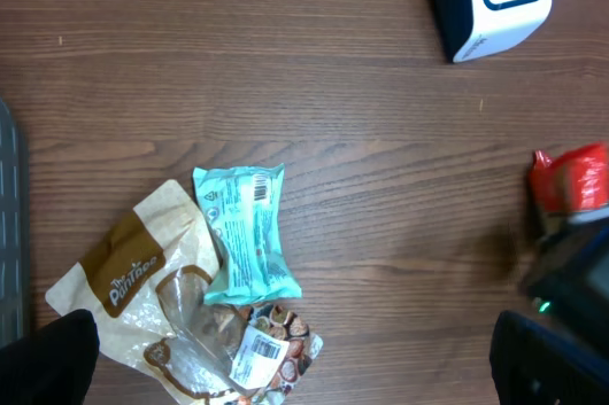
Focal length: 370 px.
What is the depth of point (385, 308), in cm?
37.5
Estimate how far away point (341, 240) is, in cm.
37.3
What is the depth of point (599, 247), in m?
0.21
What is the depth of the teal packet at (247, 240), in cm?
33.7
